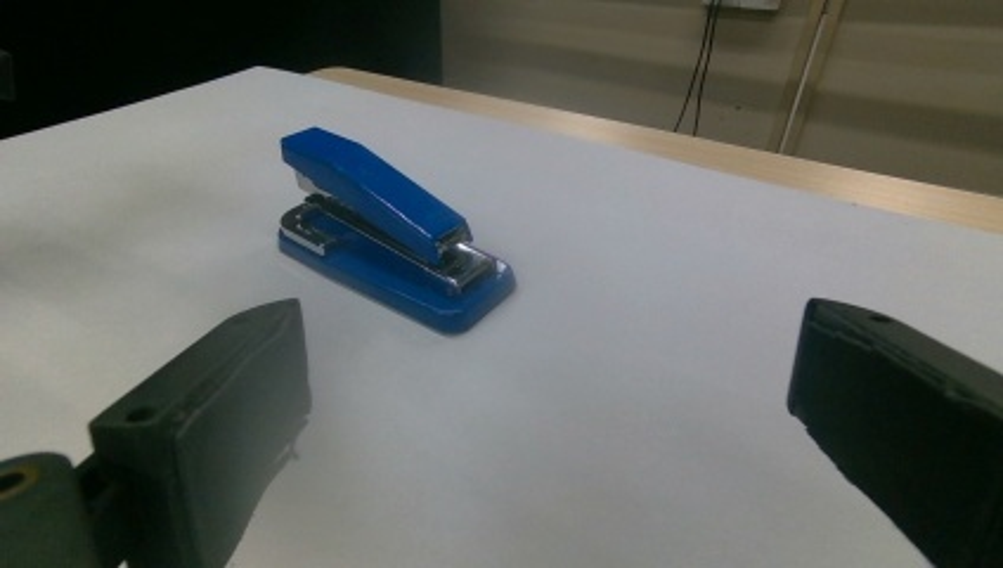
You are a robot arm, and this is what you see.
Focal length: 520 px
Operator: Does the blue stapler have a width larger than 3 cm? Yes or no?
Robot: yes
